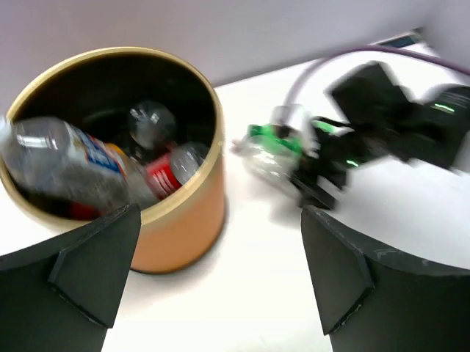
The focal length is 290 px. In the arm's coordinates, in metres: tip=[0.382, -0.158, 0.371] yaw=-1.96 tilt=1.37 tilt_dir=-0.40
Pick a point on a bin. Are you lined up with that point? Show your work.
Bin: at (97, 83)
Where the gripper would land if it went straight down: (217, 291)
Gap right in the picture ≈ -0.158 m
Gap up in the picture ≈ 0.219 m
Picture right, in the arm's axes = (cos(yaw), sin(yaw)) = (cos(-1.96), sin(-1.96)) = (-0.379, -0.925)
Picture up, in the arm's axes = (-sin(yaw), cos(yaw)) = (0.925, -0.379)
Move = gap right * picture right + gap up * picture up = -0.158 * (-0.379, -0.925) + 0.219 * (0.925, -0.379) = (0.262, 0.063) m
Goal = tip + move = (0.382, -0.158) + (0.262, 0.063) = (0.644, -0.095) m
Distance to move = sqrt(0.262^2 + 0.063^2) = 0.269 m
Lined up (within 0.02 m)? 0.269 >= 0.02, so no
